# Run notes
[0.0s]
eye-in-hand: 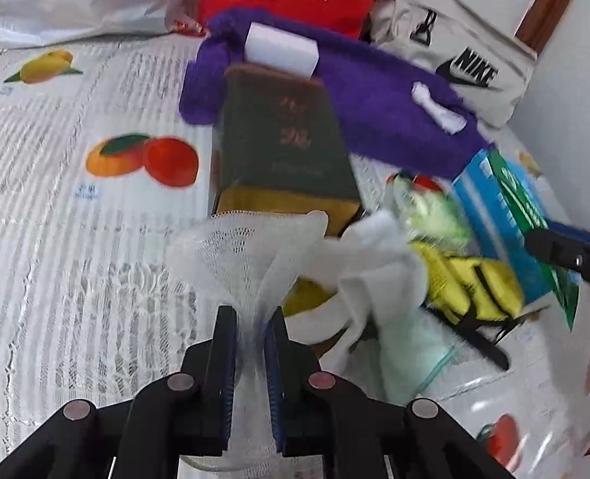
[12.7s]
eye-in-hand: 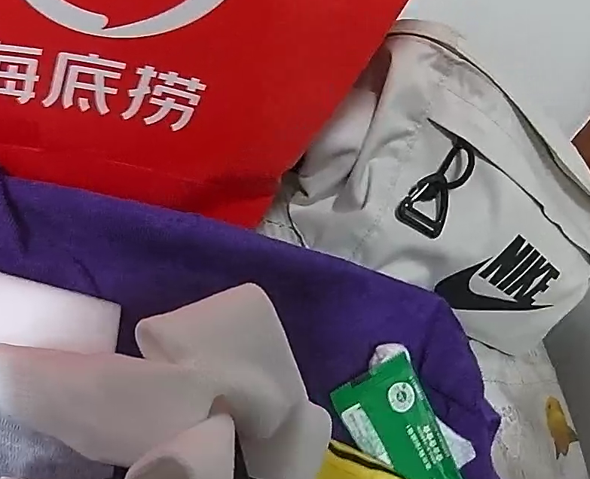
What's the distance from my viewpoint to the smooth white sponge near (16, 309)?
14.3cm
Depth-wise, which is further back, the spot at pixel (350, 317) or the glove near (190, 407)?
the spot at pixel (350, 317)
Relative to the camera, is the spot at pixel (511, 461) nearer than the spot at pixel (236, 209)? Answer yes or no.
no
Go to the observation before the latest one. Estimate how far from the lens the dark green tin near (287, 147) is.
17.7cm
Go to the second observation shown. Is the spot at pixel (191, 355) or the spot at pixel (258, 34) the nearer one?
the spot at pixel (191, 355)
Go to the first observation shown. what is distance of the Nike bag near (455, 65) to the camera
43.3cm
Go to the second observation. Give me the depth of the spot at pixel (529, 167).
29.6cm
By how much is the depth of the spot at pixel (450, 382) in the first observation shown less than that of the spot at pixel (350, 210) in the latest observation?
8.6cm
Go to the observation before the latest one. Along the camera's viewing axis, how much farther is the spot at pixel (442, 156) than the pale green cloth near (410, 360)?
12.6cm
